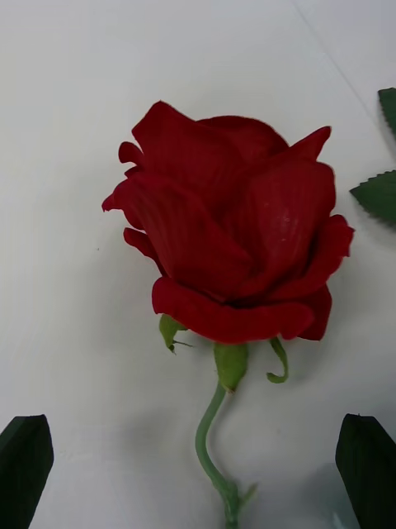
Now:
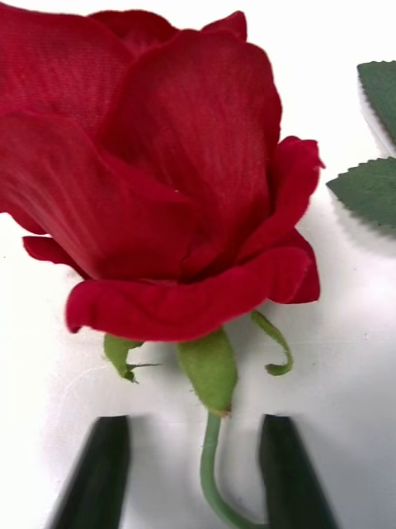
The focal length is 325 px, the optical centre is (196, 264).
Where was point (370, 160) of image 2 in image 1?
[386, 172]
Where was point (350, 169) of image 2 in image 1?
[369, 178]
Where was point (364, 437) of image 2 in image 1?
[377, 389]
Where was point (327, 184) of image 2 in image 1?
[351, 191]
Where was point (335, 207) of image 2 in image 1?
[357, 210]
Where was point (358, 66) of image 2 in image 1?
[379, 91]
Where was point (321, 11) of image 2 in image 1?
[347, 45]
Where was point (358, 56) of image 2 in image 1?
[379, 83]
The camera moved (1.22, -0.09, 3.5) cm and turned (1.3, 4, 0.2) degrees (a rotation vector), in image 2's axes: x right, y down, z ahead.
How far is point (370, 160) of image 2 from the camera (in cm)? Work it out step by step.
Match in image 1: (386, 172)
Lens distortion: small
With the camera's turn undone = (386, 172) rotated by (-1.3, -4, -0.2) degrees = (355, 183)
Disparity in y = 183 - 160 = 23 px
Pixels from centre = 183 - 264 = -81 px
Depth = (focal length * move down - pixels from centre * move ahead) / disparity = (325 * (-0.09) - (-81) * 3.5) / 23 = (-29.25 - (-283.5)) / 23 = 254.25 / 23 = 11.1 cm
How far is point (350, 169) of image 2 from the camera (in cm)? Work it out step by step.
Match in image 1: (369, 178)
Lens distortion: small
With the camera's turn undone = (369, 178) rotated by (-1.3, -4, -0.2) degrees = (340, 188)
Disparity in y = 188 - 169 = 19 px
Pixels from centre = 188 - 264 = -76 px
Depth = (focal length * move down - pixels from centre * move ahead) / disparity = (325 * (-0.09) - (-76) * 3.5) / 19 = (-29.25 - (-266)) / 19 = 236.75 / 19 = 12.5 cm
